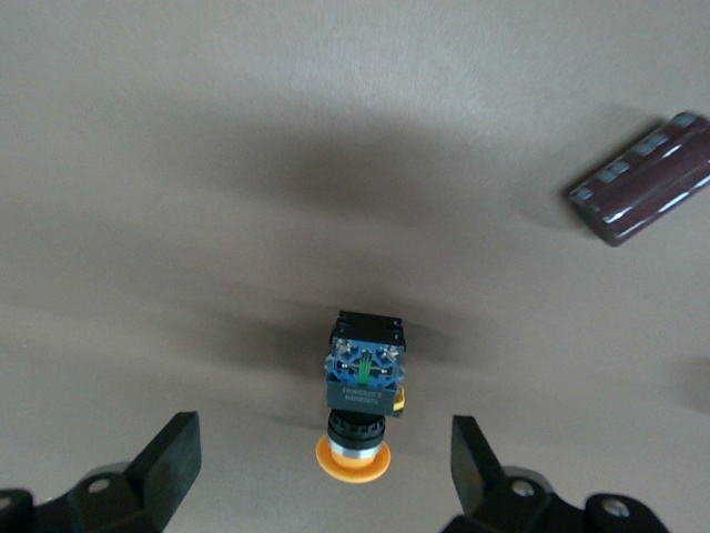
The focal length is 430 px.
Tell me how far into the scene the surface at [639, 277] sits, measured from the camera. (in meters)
0.204 m

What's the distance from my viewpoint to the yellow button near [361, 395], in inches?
8.0 in

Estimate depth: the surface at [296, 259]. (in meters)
0.211 m

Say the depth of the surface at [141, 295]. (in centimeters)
22.2 cm

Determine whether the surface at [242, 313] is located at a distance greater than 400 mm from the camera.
No

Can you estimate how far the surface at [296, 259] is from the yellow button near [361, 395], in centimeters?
7.2 cm

